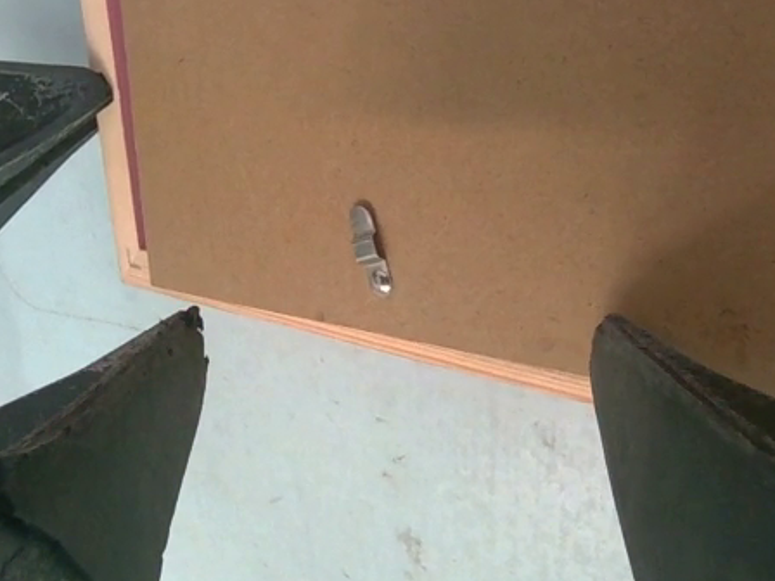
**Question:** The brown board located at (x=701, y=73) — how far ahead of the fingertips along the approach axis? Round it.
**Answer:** 1 inch

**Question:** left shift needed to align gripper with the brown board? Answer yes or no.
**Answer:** No

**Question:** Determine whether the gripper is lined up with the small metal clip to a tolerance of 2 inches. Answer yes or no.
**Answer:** Yes

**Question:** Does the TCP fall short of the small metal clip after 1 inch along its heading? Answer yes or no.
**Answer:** Yes

